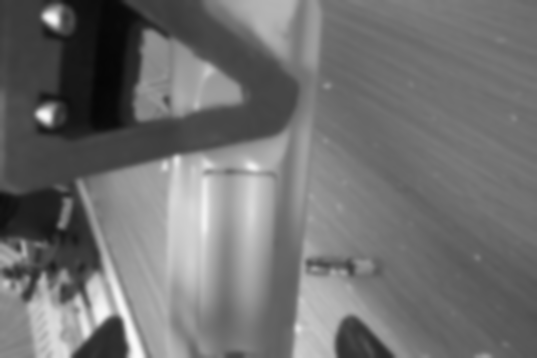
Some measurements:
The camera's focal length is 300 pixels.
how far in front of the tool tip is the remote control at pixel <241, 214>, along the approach 0.7 in
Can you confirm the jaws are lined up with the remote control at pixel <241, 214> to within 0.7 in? no
